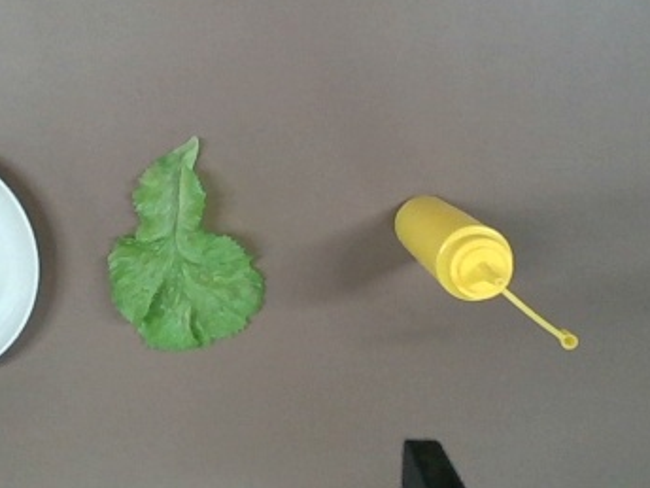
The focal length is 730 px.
1. Which direction, left or right, do you sweep the yellow squeeze bottle @ 467,254 to get it closer to the gripper, as the camera sees it?
left
2. After releasing the green lettuce leaf, which way in the camera image should the wrist move to get to the yellow squeeze bottle @ 467,254, right or left?
right
3. If I add a logo on one half, which half keeps it off the green lettuce leaf, left or right?
right
